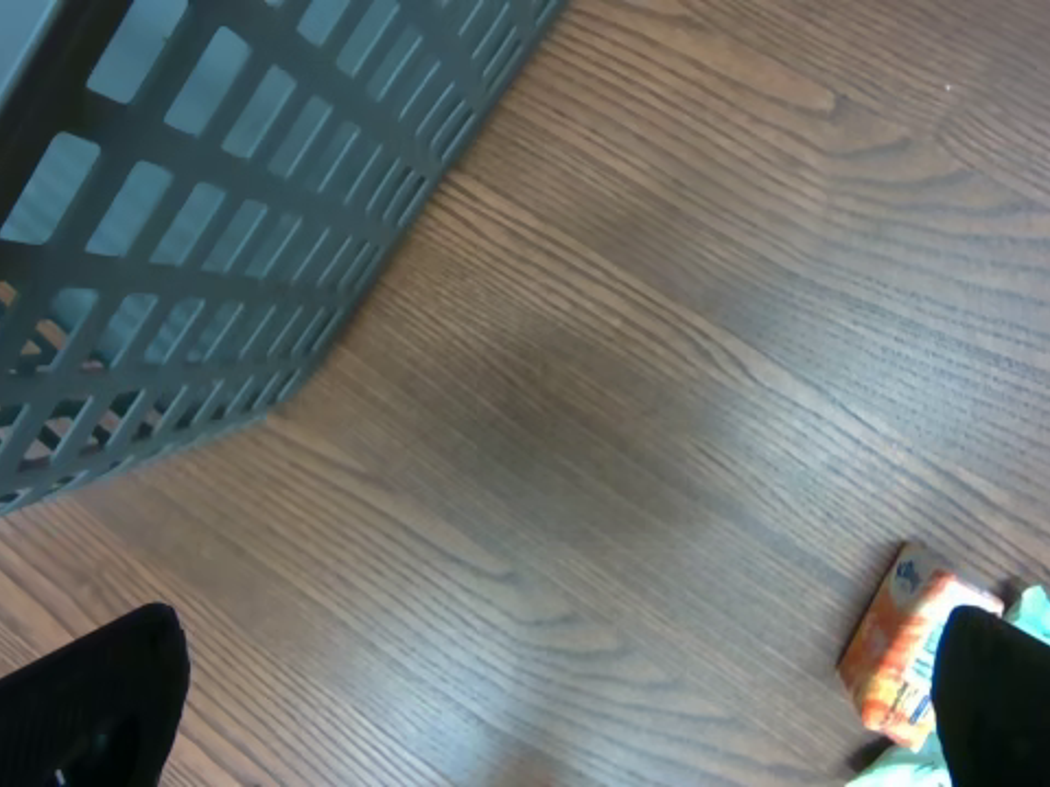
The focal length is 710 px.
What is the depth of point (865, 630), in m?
0.331
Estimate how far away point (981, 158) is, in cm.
32.8
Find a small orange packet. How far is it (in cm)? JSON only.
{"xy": [889, 656], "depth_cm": 29.7}
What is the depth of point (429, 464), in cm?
38.0
